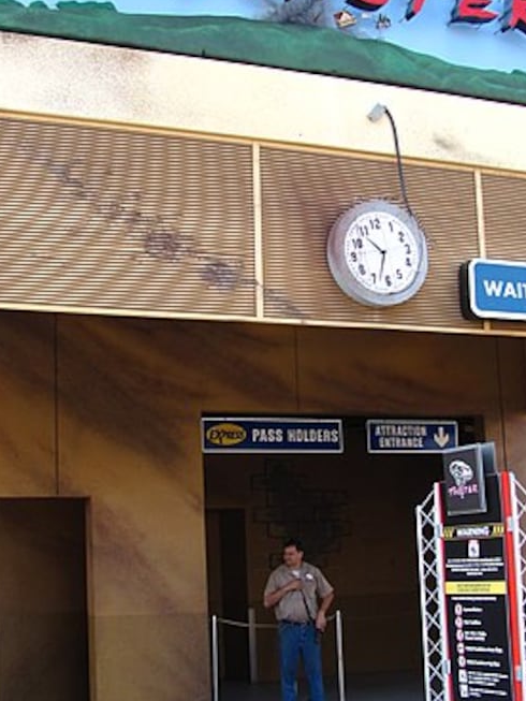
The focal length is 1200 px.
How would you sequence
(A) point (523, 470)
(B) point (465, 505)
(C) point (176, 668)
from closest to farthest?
(B) point (465, 505) → (C) point (176, 668) → (A) point (523, 470)

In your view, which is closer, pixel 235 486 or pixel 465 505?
pixel 465 505

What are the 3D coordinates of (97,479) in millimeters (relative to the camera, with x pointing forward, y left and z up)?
(11896, 1633, -1271)

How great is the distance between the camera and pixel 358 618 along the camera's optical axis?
1598cm

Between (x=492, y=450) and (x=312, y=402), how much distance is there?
5.94m

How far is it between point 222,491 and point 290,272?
728 centimetres

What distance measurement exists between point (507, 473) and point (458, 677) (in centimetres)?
139

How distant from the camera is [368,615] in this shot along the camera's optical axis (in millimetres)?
16049

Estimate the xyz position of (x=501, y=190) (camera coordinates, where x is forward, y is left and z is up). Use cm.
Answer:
(961, -192, 129)

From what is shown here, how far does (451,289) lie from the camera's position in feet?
30.1

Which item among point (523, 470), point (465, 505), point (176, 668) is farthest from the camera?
point (523, 470)

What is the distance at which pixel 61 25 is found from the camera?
8232 millimetres

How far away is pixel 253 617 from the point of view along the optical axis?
15409 millimetres

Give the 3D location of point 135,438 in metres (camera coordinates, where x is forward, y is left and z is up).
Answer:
(12.13, 1.28, -0.89)

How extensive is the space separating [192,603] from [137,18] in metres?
6.02

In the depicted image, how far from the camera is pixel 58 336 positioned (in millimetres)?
12010

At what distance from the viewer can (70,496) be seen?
467 inches

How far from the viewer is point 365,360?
1354 cm

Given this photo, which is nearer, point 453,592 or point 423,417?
point 453,592

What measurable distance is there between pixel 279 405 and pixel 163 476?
1585mm

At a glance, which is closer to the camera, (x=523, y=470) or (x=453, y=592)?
(x=453, y=592)

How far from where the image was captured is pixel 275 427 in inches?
509

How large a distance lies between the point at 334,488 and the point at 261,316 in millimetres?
7983
